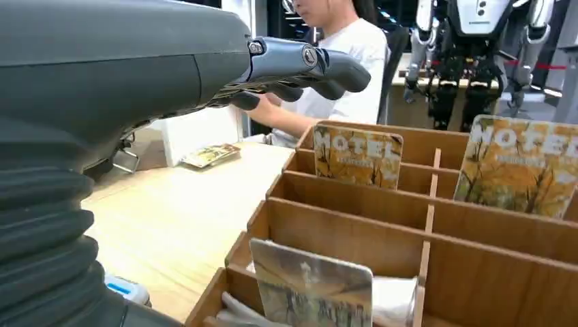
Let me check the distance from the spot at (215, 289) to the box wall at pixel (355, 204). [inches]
3.8 inches

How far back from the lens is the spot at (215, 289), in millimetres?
156 millimetres

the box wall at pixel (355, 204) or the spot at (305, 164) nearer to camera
the box wall at pixel (355, 204)

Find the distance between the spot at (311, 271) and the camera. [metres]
0.118 metres

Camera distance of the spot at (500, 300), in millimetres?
146 millimetres

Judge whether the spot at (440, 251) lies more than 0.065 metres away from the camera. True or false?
true

